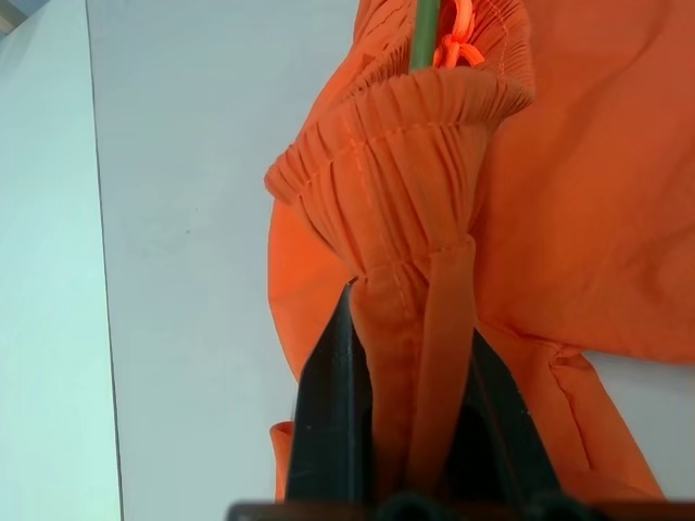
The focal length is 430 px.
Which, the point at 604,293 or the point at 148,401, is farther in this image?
the point at 148,401

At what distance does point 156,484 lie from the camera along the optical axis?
223mm

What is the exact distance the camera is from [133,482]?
229 millimetres

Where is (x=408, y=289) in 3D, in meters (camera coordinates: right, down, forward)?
(0.009, 0.004, 0.061)

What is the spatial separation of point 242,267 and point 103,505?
0.151 meters

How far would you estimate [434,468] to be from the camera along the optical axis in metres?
0.061

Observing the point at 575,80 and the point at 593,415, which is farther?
the point at 575,80

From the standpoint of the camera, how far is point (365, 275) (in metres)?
0.065

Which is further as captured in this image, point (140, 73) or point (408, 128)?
point (140, 73)

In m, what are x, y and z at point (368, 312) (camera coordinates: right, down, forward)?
(0.004, 0.007, 0.062)

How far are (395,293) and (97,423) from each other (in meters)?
0.262

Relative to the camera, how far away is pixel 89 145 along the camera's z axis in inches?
14.16

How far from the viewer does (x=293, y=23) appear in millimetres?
307

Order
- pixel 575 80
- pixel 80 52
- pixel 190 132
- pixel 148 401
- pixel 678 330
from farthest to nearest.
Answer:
pixel 80 52
pixel 190 132
pixel 148 401
pixel 575 80
pixel 678 330

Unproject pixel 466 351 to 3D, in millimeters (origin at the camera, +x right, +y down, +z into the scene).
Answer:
(18, 13, 63)

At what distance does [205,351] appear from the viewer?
0.237 meters

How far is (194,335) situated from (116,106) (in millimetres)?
242

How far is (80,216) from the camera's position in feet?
1.079

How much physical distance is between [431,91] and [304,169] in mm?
23

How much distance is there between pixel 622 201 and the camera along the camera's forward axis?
0.500 feet

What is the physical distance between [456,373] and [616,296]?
0.373ft

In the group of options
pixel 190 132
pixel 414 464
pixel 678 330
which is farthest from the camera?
pixel 190 132

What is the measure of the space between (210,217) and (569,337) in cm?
21.1
